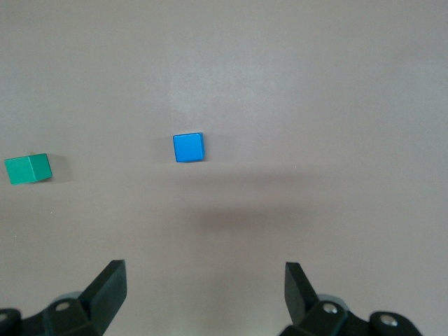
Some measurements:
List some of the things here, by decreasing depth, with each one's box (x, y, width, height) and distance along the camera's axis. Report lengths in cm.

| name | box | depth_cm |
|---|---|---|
| green cube | [5, 153, 47, 32] | 50.5 |
| blue cube | [173, 133, 32, 29] | 49.5 |

